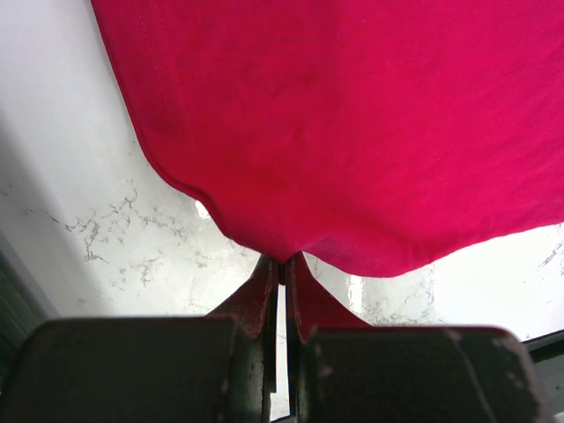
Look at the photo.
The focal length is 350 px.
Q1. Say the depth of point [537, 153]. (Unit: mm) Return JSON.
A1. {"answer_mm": 203}

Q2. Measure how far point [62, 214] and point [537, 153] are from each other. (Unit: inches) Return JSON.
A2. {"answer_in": 10.2}

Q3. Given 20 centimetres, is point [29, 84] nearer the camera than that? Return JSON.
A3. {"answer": true}

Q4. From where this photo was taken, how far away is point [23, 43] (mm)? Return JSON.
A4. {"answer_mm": 126}

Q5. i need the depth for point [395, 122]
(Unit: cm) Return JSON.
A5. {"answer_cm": 17.5}

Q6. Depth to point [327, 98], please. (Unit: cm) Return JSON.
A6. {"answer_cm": 16.2}

